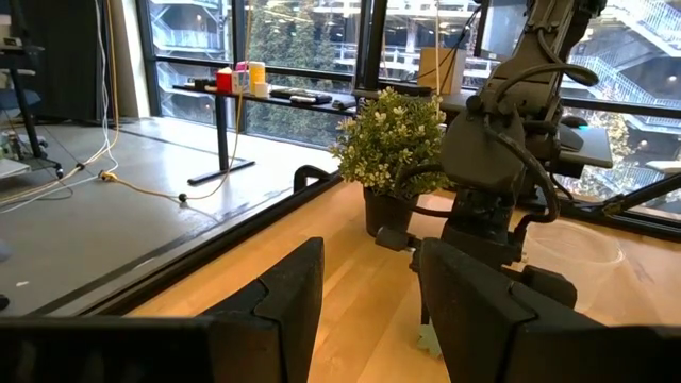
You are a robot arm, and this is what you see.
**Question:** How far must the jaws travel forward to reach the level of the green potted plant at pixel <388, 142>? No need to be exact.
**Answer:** 34 centimeters.

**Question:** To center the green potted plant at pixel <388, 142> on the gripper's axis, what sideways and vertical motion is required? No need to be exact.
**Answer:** Right by 5 centimeters, down by 3 centimeters.

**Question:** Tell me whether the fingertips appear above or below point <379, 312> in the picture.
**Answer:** Above.

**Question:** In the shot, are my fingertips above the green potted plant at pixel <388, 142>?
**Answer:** No.

